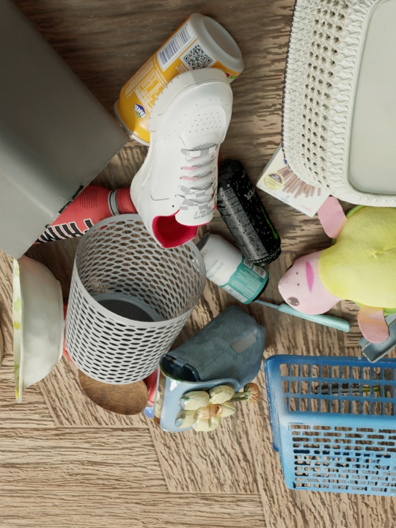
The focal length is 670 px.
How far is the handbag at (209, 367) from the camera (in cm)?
89.8
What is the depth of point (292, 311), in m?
0.93
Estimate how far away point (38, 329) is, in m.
0.89
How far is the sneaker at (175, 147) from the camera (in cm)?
73.7
